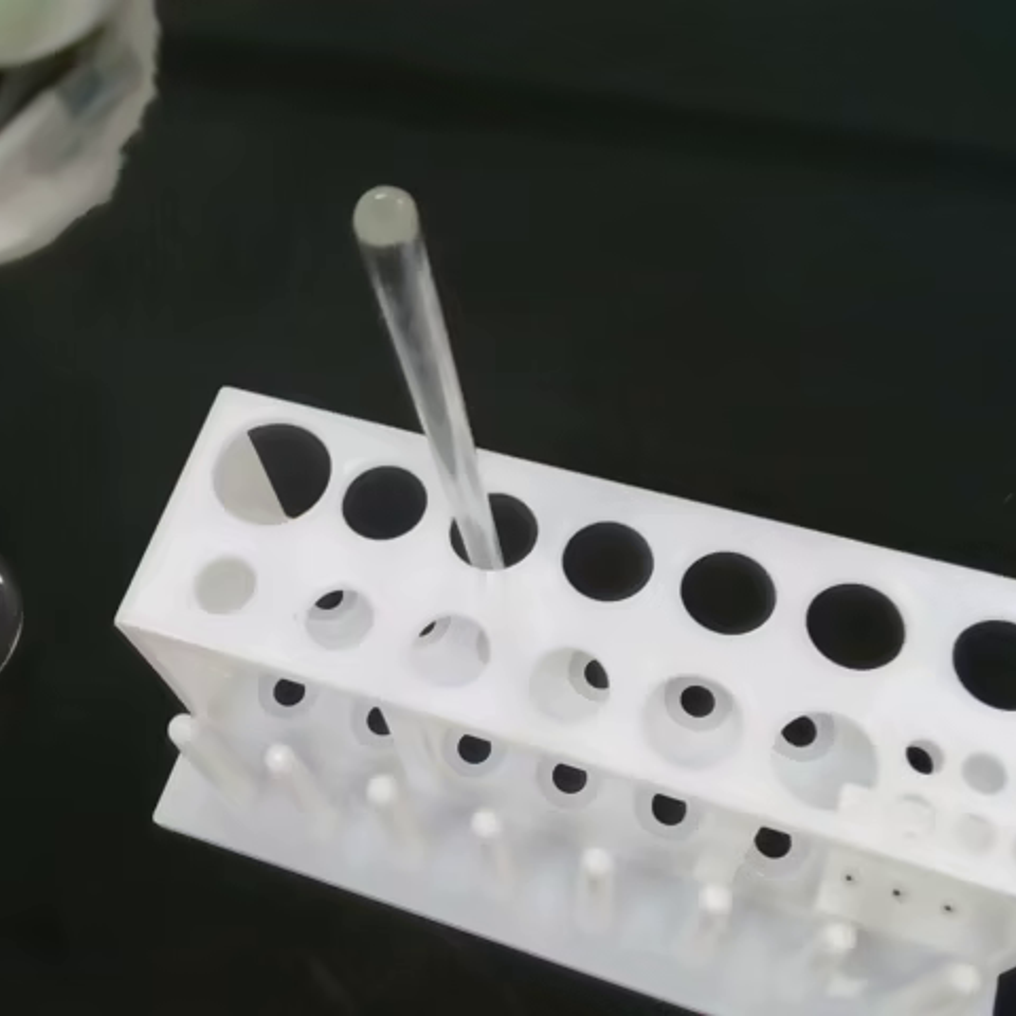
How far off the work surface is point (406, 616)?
9.1cm
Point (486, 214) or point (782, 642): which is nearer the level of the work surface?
Point (486, 214)
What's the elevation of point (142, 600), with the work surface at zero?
9.0cm
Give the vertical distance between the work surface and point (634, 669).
9.1cm
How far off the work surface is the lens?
38.2cm
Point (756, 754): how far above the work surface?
9.0cm
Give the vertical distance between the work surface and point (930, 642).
9.1cm
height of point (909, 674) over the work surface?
9.1cm
